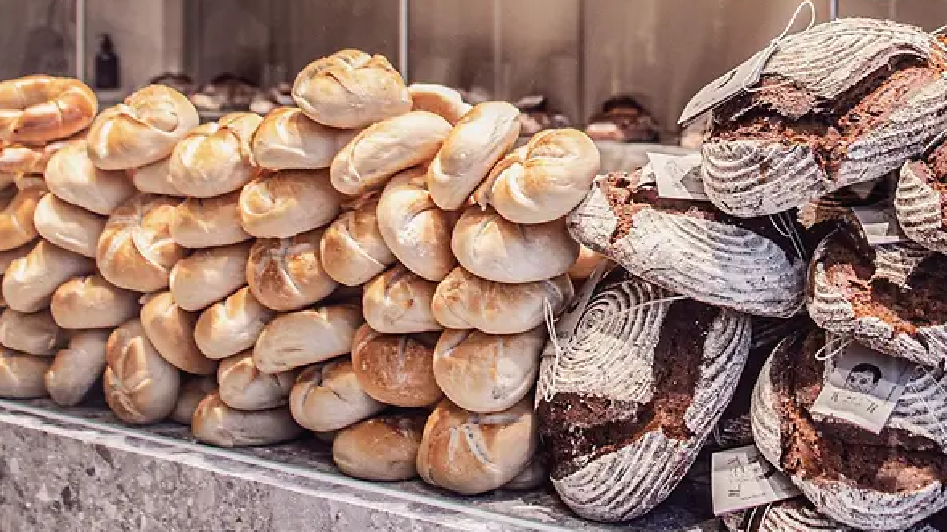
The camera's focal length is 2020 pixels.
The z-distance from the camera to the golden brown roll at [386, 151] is 1.9 m.
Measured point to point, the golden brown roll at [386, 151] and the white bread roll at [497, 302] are 0.2 m apart.
